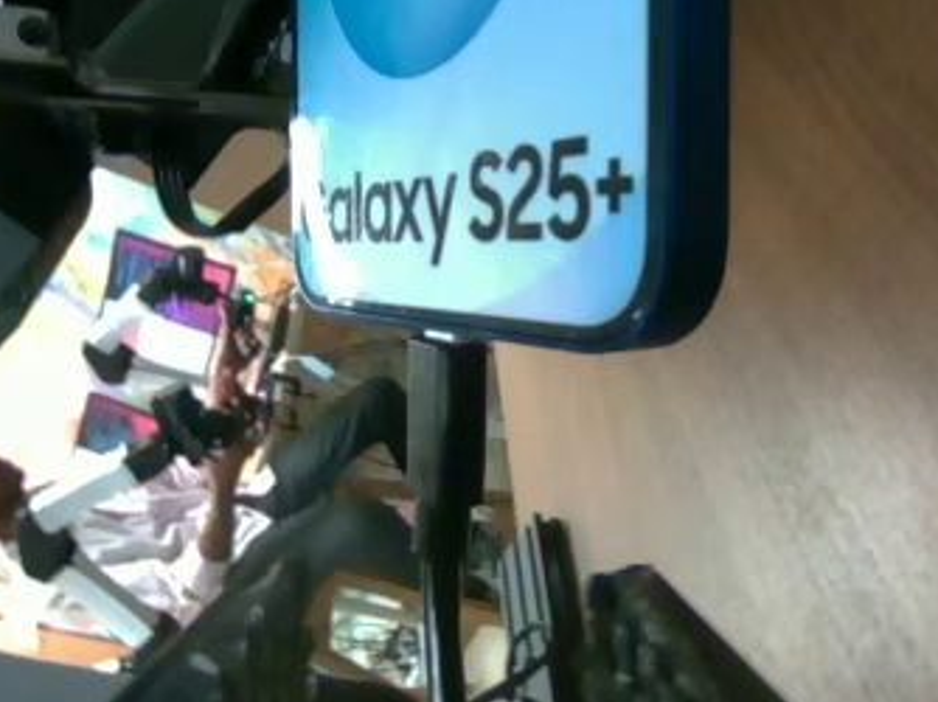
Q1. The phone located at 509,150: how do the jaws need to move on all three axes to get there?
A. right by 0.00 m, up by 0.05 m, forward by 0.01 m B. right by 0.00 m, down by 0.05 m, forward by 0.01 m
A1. A.

